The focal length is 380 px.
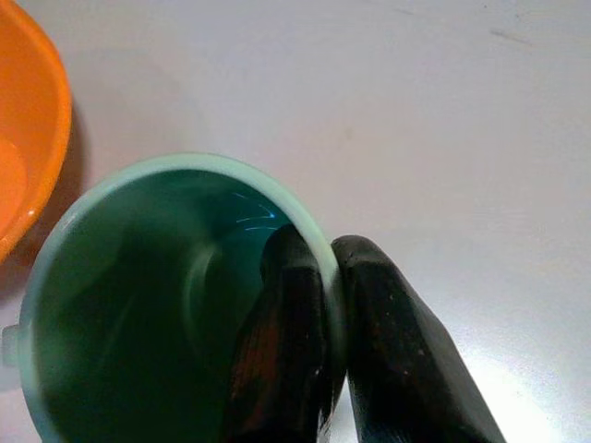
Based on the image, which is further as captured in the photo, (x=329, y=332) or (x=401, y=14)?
(x=401, y=14)

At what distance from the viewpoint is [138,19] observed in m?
0.23

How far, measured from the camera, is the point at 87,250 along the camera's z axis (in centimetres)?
9.3

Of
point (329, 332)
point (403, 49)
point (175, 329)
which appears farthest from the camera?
point (403, 49)

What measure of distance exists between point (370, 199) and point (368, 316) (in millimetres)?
129

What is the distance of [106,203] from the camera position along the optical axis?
0.09 meters

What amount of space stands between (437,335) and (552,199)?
6.54 inches

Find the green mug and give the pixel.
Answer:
[139,295]

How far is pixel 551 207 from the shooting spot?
18.6 centimetres

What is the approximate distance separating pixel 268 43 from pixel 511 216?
167mm

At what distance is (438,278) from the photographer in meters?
0.17

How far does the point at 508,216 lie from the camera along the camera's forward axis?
18.4cm

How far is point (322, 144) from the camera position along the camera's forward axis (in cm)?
20.0

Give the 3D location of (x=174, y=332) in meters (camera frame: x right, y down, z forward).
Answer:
(-0.043, 0.040, 0.131)

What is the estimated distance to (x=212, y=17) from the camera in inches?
9.20

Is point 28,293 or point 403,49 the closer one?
point 28,293

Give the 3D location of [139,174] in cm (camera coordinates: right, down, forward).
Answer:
(-3.5, -1.0, 8.4)

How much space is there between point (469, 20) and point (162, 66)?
7.44 inches
